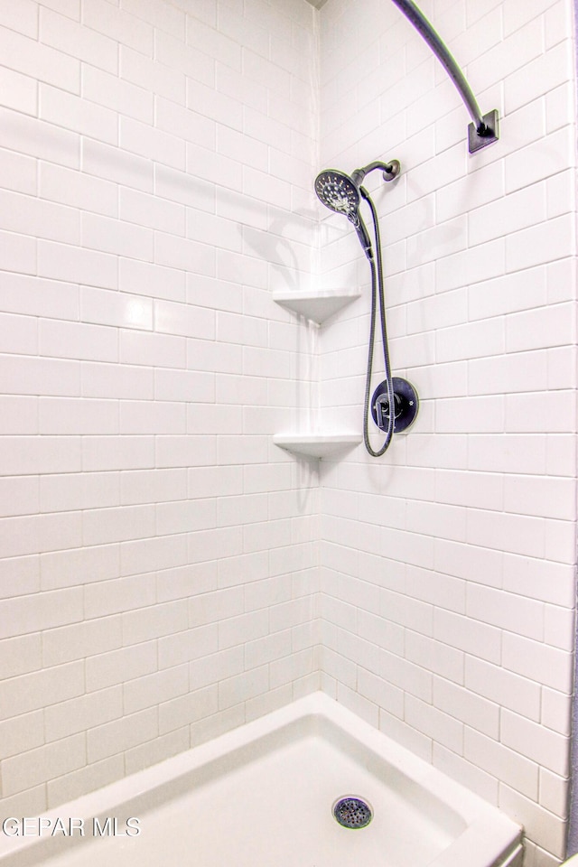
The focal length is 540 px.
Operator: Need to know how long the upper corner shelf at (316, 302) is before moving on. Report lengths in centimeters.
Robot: 23.1 cm
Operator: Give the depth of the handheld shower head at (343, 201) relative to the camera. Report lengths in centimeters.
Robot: 127.3 cm
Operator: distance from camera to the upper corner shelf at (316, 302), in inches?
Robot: 58.1 in
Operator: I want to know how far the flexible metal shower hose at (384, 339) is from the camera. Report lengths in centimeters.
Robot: 134.6 cm
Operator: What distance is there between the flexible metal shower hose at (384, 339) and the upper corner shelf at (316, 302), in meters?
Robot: 0.241 m
